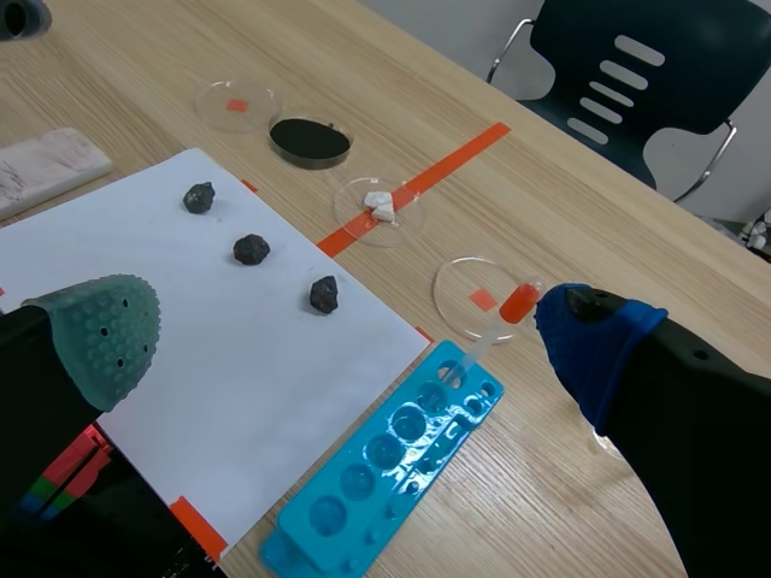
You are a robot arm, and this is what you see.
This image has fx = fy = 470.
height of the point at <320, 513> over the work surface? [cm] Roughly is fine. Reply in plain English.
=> Its height is 7 centimetres.
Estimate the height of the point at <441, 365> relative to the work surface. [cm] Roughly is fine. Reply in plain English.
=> Its height is 7 centimetres.
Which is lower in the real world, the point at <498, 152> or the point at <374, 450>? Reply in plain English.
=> It's the point at <498, 152>.
